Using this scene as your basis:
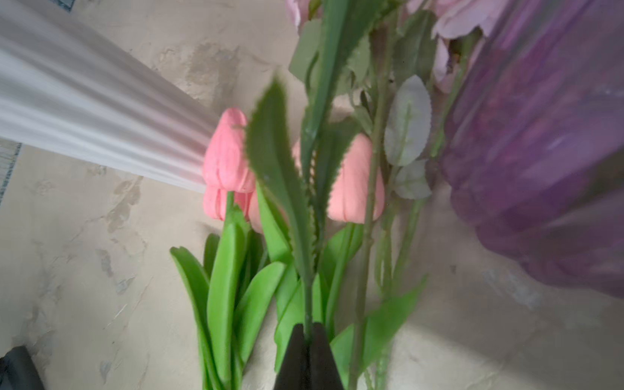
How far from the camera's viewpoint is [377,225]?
155mm

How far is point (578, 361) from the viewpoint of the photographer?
0.378 feet

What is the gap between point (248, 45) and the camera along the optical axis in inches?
9.26

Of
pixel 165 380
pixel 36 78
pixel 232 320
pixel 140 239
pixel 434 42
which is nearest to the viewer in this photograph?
pixel 36 78

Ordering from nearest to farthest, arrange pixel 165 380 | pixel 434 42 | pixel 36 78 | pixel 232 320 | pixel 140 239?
pixel 36 78, pixel 434 42, pixel 232 320, pixel 165 380, pixel 140 239

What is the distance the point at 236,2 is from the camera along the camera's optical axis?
254 millimetres

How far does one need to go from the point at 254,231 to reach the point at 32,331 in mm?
351

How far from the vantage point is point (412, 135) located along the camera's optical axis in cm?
12.5

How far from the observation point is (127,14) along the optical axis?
0.343 metres

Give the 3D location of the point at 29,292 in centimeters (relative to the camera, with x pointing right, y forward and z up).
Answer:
(-35.8, 31.4, -11.6)

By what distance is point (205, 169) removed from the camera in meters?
0.145

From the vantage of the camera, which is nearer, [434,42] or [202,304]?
[434,42]

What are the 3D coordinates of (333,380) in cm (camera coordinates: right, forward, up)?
(0.6, 6.8, -4.6)

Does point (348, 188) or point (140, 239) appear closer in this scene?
point (348, 188)

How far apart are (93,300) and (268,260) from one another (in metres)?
0.230

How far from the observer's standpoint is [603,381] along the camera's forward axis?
0.112 metres

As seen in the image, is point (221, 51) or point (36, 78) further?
point (221, 51)

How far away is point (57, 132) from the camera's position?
0.112 metres

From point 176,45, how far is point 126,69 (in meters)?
0.192

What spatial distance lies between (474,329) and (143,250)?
270 millimetres

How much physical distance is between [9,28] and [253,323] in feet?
0.528

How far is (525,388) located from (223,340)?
0.512 feet

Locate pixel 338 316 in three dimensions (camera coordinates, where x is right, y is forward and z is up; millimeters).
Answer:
(17, 157, -70)
